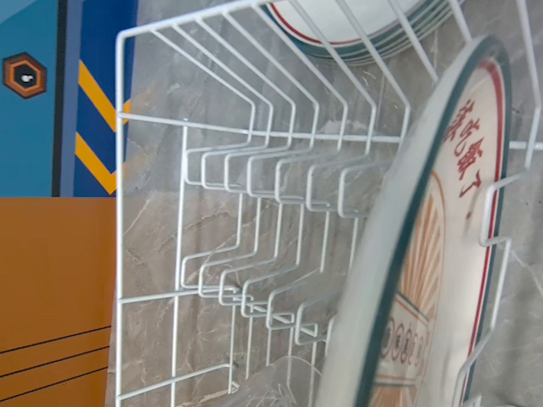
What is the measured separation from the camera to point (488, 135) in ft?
0.51

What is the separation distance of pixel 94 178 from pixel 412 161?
57.7 centimetres

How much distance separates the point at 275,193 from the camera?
0.36 m

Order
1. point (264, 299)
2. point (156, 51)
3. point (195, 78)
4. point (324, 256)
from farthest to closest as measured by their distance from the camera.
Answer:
point (156, 51), point (195, 78), point (264, 299), point (324, 256)

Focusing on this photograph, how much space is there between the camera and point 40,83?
1.696 ft

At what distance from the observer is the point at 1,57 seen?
48.9cm

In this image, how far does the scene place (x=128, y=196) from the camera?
0.57 m

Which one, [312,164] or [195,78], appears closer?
[312,164]

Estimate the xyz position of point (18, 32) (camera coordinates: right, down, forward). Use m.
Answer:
(-0.276, -0.174, 0.493)

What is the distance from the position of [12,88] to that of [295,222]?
37.0 cm

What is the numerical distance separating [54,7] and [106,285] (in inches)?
13.85

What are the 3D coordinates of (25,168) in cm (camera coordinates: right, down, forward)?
(-29.7, -3.6, 52.9)

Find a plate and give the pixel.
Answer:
(426, 265)

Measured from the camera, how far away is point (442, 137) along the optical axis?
0.255 feet

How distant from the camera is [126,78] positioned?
57.3 cm

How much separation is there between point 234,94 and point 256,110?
0.03 meters

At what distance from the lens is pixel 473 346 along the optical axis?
0.692ft

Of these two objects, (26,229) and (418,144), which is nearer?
(418,144)
